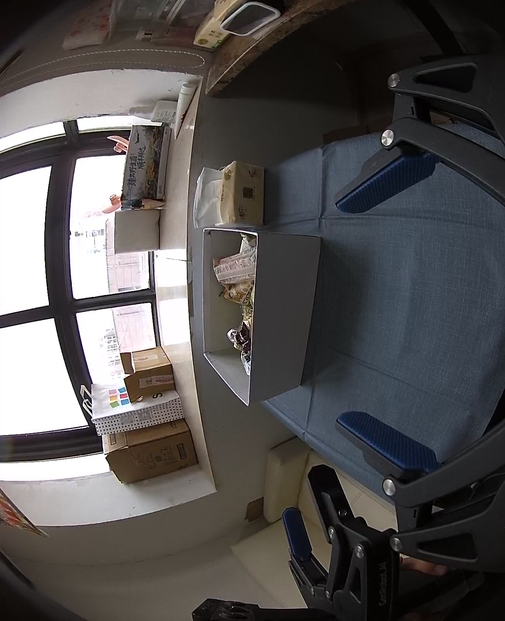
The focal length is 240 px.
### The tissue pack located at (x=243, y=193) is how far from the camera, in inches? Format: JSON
{"result_in": 16.9}

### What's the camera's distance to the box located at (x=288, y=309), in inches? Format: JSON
{"result_in": 14.3}

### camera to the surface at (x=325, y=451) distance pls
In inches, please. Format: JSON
{"result_in": 16.3}

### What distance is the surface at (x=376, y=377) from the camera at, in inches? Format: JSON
{"result_in": 12.3}

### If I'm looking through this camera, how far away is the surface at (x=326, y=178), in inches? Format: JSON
{"result_in": 12.8}

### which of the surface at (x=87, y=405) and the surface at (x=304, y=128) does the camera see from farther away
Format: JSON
{"result": "surface at (x=87, y=405)"}

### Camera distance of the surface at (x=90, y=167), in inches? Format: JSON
{"result_in": 26.9}

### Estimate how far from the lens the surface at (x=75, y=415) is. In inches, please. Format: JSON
{"result_in": 34.7}

